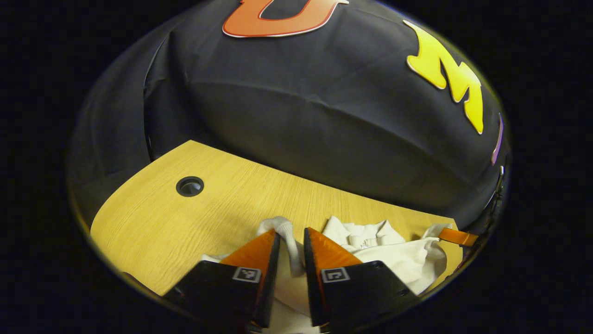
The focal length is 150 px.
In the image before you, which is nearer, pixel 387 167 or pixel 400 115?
pixel 400 115

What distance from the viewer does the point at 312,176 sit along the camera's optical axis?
0.308 metres

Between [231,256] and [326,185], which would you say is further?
[326,185]

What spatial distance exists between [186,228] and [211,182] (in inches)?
3.88

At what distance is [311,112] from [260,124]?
99 millimetres

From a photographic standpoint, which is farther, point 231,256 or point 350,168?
point 350,168

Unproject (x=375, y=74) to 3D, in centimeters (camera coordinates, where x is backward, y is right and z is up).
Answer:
(-17.1, 13.5, 18.0)

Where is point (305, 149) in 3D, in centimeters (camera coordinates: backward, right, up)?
(-27.7, 1.8, 4.5)

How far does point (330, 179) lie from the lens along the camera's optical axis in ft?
1.005

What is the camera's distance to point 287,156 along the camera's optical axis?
0.293 metres

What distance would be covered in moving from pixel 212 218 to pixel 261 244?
0.330ft

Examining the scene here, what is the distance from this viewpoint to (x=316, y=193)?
0.259 m

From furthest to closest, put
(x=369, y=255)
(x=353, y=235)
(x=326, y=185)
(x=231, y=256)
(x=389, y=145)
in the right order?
(x=326, y=185) > (x=389, y=145) > (x=353, y=235) > (x=369, y=255) > (x=231, y=256)

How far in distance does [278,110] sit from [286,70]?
0.284ft

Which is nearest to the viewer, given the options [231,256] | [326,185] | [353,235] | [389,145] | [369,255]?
[231,256]

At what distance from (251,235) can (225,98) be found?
0.282m

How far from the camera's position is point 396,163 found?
0.257 m

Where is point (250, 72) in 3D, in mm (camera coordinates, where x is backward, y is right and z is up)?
(-207, -82, 202)

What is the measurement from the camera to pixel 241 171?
10.08 inches

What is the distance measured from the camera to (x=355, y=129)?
235 millimetres

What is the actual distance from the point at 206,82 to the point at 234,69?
0.243ft

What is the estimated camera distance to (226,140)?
0.301 metres

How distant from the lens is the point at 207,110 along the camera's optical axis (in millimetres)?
264
